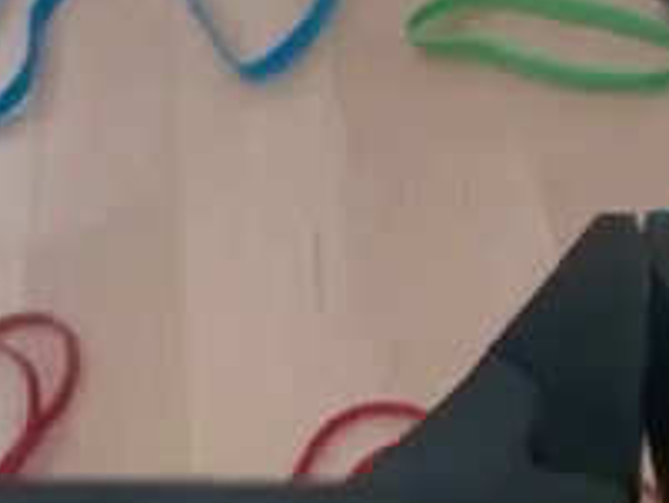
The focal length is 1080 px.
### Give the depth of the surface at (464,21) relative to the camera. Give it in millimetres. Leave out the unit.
289

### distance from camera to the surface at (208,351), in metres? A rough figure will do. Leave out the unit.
0.27

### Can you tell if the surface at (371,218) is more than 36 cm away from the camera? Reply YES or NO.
NO.

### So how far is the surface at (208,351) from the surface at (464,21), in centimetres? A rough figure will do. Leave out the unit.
11

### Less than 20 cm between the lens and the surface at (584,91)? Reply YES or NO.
NO.

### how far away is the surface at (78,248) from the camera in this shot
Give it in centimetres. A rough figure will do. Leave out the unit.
31

